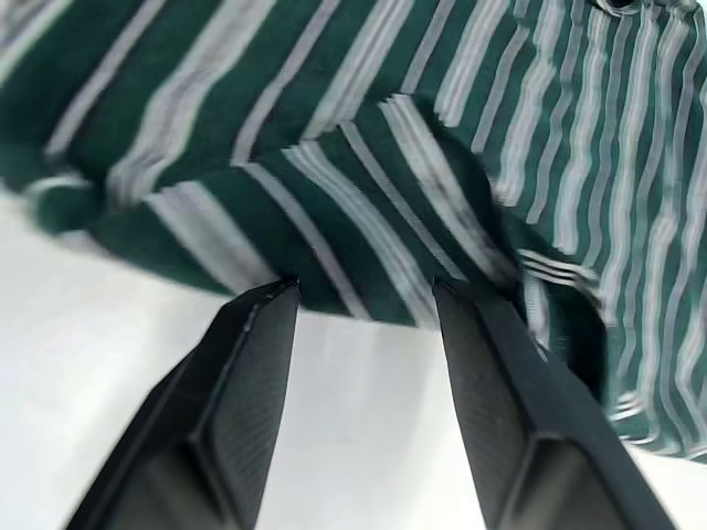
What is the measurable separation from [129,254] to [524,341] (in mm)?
100

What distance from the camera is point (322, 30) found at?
11.2cm

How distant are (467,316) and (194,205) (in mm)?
76

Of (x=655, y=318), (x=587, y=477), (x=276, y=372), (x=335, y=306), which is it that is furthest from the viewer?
(x=655, y=318)

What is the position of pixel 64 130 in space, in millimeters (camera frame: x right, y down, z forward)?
(-80, -42, 92)

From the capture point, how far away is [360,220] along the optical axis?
107 millimetres

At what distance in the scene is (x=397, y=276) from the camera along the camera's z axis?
113 millimetres

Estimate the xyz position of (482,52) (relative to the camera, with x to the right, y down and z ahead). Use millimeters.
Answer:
(50, -91, 132)

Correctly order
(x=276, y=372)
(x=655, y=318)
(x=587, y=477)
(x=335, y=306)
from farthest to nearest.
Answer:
1. (x=655, y=318)
2. (x=335, y=306)
3. (x=276, y=372)
4. (x=587, y=477)

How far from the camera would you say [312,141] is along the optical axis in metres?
0.10

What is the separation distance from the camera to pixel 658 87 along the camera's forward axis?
170mm

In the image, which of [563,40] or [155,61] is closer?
[155,61]

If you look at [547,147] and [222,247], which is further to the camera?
[547,147]

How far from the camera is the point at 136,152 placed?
0.09 m

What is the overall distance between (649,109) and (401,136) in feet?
0.49

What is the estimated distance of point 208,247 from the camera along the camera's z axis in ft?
0.31

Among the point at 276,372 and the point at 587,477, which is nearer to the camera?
the point at 587,477

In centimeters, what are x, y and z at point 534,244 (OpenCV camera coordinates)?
(6.4, -1.4, 11.9)

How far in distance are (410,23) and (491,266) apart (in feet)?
0.31

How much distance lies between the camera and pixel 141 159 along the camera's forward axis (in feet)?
0.30

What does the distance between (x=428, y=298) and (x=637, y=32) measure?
0.19 meters

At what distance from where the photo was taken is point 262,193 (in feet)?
0.32

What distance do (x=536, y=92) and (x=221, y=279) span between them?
148mm
